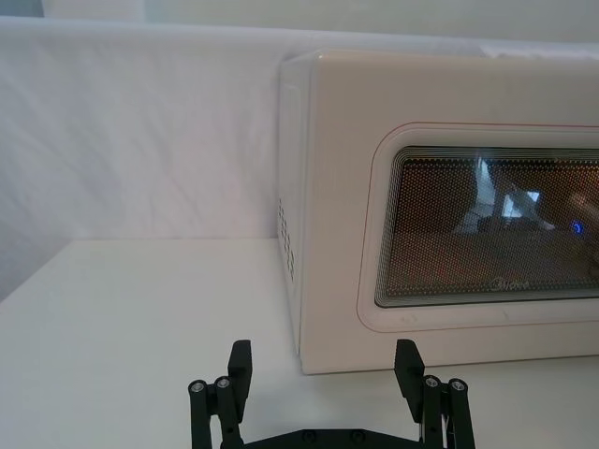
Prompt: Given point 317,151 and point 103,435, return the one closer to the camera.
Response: Point 317,151.

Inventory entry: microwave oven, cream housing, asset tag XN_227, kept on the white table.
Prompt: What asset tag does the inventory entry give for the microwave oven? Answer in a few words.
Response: XN_227

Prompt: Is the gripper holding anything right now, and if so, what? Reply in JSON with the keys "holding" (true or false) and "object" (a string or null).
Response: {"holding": false, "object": null}

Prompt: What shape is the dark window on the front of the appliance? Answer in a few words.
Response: Rectangle with rounded corners

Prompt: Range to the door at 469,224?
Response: 26.7 cm.

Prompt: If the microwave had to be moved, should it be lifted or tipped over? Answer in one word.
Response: Lifted

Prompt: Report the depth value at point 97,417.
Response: 28.1 cm.

